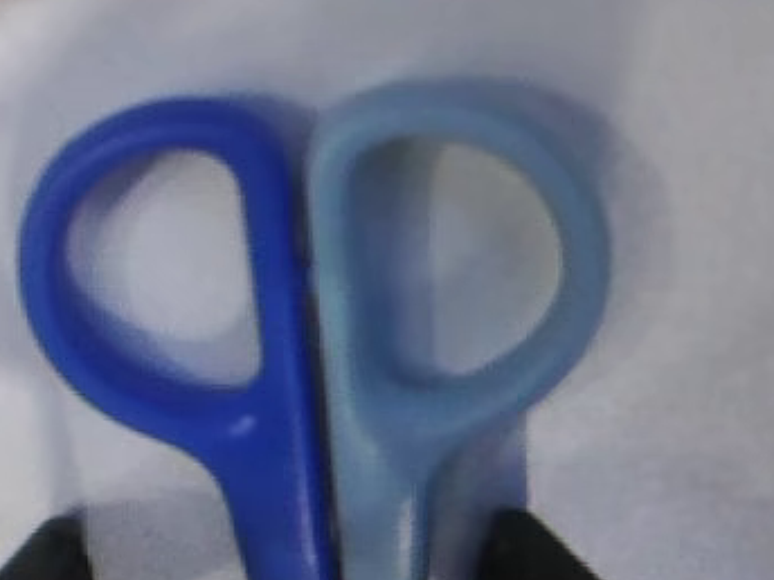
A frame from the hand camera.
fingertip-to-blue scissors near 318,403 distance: 2.1 cm
